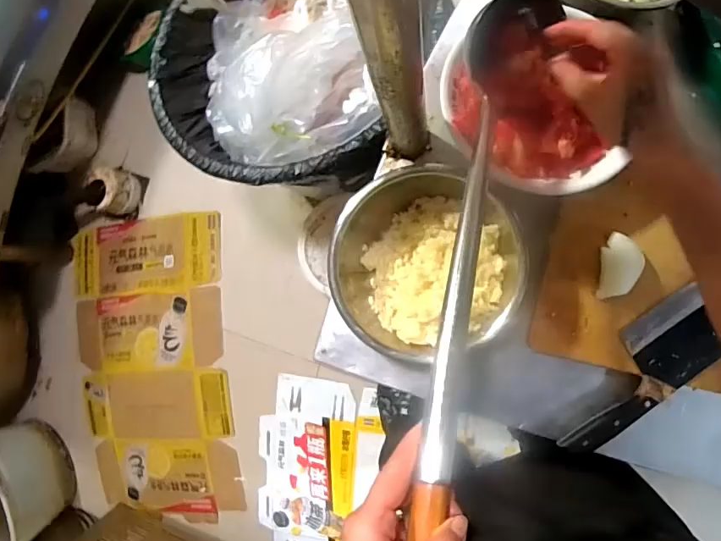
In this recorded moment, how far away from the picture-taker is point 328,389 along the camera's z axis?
4.707 ft

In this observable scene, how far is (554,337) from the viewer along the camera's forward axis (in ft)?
1.670

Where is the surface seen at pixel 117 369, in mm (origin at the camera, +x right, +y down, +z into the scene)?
(-787, 261, 1503)

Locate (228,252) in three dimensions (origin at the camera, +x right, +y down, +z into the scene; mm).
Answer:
(-384, -61, 1471)

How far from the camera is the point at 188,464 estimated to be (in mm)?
1511

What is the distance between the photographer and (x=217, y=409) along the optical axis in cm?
147.9

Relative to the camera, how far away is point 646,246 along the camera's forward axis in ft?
1.617

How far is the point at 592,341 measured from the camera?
0.498 m

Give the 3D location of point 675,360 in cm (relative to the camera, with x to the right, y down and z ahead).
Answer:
(33.2, 9.2, 47.5)

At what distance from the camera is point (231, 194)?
1.468m

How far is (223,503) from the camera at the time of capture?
1.492 metres

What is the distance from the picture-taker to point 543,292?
516 millimetres
